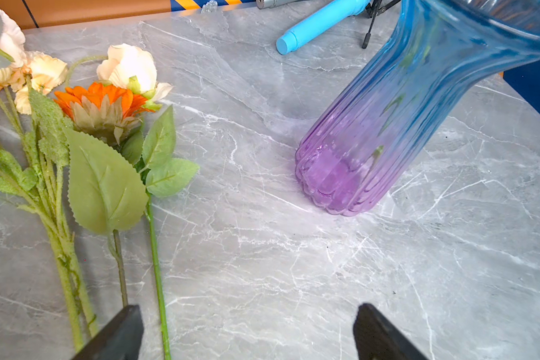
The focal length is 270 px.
Prompt: Which way is the vase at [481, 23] from the fingertips, left or right, and how far? No need to be exact. Answer in a sentence.
Response: It's 0.11 m right.

Prompt: Where does the large green leaf at [159, 145] sit laterally compared with the fingertips? No need to be exact. Tell me briefly.
Response: For the large green leaf at [159, 145]: 0.09 m left.

Prompt: What forward advance puts the fingertips level with the large green leaf at [159, 145]? No need to be exact. Tell me briefly.
Response: 0.19 m or so.

